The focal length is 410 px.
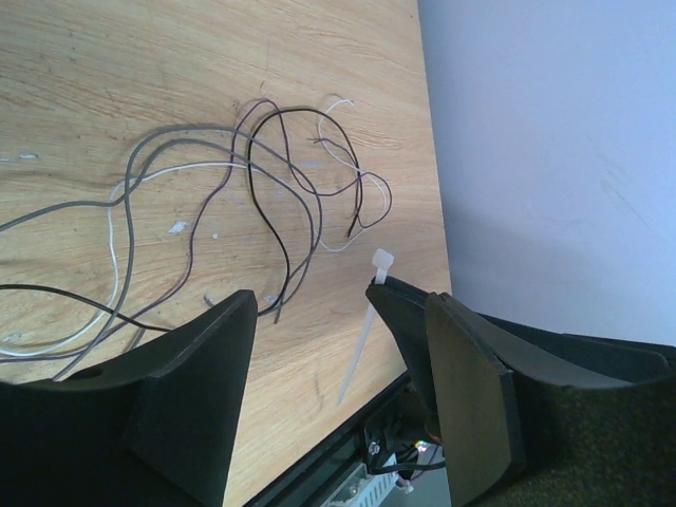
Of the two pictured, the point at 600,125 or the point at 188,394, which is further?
the point at 600,125

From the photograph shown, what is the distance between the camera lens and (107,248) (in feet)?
0.921

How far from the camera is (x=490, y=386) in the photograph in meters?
0.083

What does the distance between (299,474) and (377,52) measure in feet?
1.807

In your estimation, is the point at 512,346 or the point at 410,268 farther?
the point at 410,268

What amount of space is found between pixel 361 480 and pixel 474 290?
0.439 meters

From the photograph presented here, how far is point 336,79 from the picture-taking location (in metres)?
0.505

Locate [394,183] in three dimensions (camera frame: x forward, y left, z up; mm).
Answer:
(612, -83, 105)

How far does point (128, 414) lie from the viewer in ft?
0.203

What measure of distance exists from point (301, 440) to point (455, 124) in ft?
2.010

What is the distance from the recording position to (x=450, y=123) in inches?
30.47

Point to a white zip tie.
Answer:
(365, 322)

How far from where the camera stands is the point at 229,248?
364mm

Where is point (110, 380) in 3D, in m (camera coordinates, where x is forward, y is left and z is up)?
(0.067, 0.037, -0.021)

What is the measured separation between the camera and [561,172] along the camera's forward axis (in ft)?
2.237

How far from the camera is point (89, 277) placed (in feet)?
0.888

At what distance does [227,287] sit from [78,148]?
15.4 centimetres

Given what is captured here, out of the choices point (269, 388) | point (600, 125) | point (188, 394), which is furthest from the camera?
point (600, 125)
